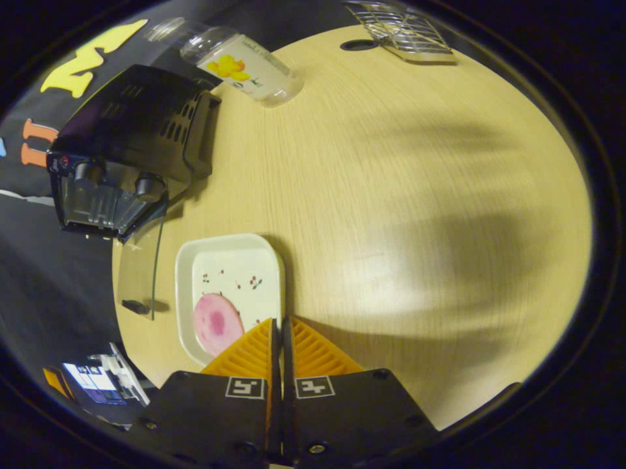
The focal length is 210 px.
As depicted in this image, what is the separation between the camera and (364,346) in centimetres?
11.4

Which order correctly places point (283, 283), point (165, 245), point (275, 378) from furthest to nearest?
point (165, 245) → point (283, 283) → point (275, 378)

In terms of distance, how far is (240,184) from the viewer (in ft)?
0.632

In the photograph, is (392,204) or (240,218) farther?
(240,218)

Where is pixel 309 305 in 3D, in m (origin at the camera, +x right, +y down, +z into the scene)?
(-0.001, 0.056, 0.138)

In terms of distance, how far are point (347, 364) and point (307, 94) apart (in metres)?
0.256

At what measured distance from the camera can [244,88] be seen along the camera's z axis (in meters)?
0.155

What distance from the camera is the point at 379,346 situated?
0.110 m

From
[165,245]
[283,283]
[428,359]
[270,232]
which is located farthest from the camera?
[165,245]

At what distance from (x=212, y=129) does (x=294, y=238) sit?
9.85 inches

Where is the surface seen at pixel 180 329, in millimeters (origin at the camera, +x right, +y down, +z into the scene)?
(-137, 118, 168)

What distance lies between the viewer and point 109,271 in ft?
1.973

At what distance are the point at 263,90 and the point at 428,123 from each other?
162mm

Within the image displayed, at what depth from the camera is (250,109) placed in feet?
0.703

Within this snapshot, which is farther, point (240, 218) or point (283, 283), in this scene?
point (240, 218)

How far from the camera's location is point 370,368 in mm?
107

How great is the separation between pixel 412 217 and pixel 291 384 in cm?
11.8

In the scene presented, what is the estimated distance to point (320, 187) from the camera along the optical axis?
0.149 m

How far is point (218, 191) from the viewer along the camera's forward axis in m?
0.209

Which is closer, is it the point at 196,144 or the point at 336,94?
the point at 336,94

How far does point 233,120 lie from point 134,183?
0.520ft

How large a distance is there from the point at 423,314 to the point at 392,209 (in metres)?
0.074

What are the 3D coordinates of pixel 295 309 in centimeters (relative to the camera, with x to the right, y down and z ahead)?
(-1.2, 6.2, 14.2)
